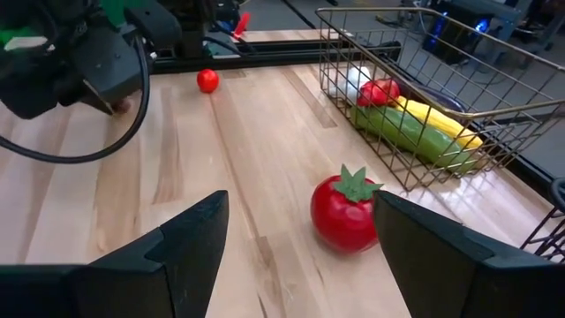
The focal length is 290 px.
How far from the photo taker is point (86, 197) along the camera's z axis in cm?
28.4

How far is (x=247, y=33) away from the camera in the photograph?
24.85 inches

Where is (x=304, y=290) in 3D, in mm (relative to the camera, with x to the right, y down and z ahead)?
(20, 110, 236)

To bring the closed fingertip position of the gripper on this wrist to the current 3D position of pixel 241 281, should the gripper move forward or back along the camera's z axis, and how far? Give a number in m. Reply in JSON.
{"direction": "forward", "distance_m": 0.128}

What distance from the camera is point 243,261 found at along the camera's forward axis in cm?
25.0

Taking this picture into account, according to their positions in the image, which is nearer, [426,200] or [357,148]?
[426,200]

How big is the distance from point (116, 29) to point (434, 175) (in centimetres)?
38.5

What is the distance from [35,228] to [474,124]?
0.54 meters

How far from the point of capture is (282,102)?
449mm

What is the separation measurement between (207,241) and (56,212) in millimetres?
271

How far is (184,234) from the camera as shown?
0.232 feet

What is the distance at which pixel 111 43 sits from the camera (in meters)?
0.26

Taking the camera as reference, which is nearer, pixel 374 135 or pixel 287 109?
pixel 374 135

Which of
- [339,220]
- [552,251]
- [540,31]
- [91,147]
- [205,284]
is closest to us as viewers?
[205,284]

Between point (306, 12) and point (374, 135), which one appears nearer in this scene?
point (374, 135)

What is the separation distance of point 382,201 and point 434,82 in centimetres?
49.0

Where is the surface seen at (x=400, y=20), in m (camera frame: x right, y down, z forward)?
(1.385, -1.566, 3.294)

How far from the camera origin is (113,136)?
35.5 centimetres

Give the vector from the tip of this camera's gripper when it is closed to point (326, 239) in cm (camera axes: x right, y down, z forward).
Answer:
(2.9, 5.3, 13.7)

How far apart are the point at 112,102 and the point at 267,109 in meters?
0.22

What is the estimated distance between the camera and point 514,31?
2.73 m

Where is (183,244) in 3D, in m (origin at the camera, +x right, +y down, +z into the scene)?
(-0.022, 0.020, 0.066)

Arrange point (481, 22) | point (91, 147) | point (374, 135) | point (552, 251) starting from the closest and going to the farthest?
point (552, 251)
point (91, 147)
point (374, 135)
point (481, 22)

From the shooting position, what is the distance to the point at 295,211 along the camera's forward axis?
0.970 feet

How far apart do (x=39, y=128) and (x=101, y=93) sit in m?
0.17

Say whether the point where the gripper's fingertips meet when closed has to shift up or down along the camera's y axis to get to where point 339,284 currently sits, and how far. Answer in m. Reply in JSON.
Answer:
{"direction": "down", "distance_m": 0.090}

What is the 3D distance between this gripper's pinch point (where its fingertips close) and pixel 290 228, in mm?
179
